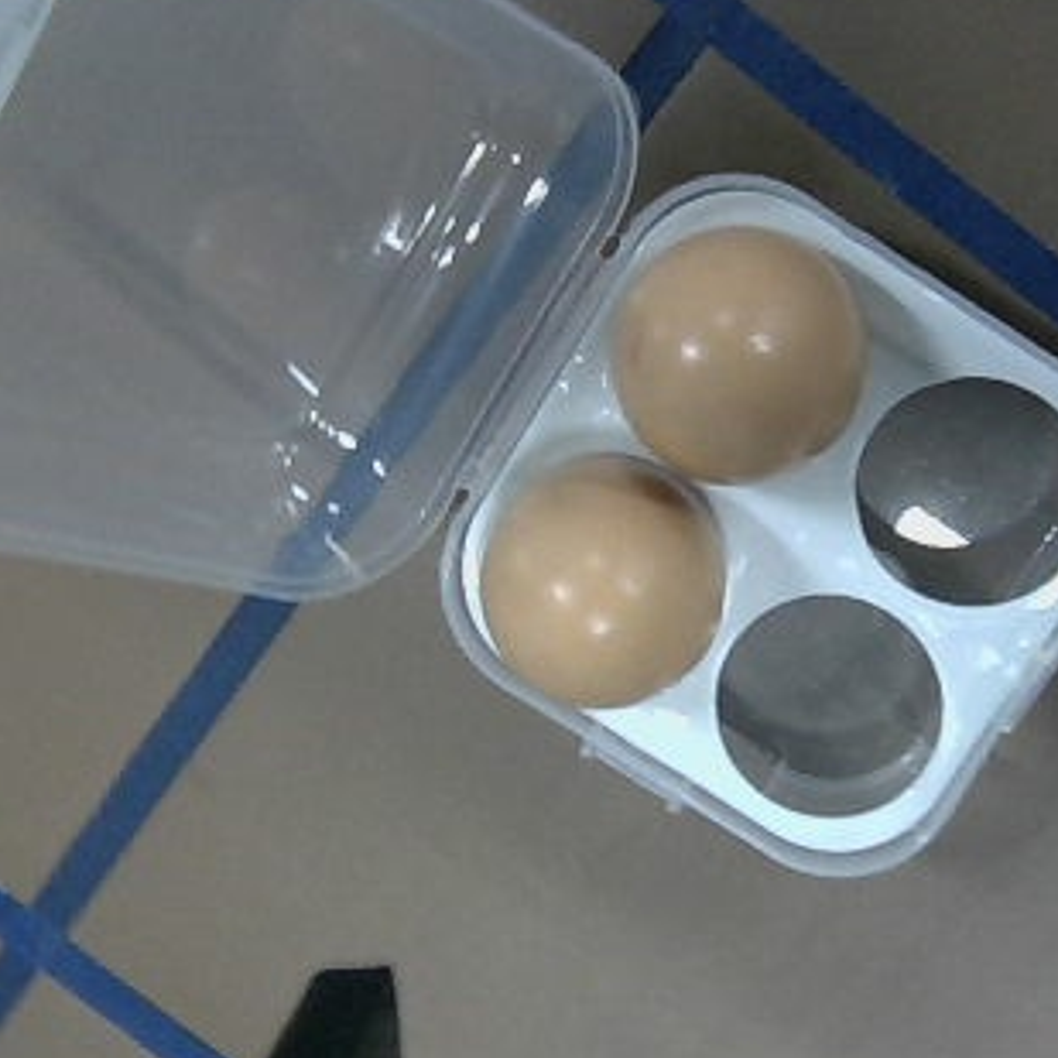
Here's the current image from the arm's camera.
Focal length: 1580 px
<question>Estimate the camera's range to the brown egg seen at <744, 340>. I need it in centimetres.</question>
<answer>The camera is 24.2 centimetres from the brown egg seen at <744, 340>.</answer>
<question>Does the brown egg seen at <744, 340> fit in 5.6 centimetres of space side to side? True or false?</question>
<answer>True</answer>
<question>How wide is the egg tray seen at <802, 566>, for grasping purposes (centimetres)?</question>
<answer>My estimate is 9.8 centimetres.</answer>
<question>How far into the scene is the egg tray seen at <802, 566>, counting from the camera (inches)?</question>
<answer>10.9 inches.</answer>
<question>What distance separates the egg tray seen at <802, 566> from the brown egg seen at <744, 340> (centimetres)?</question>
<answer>~5.1 centimetres</answer>
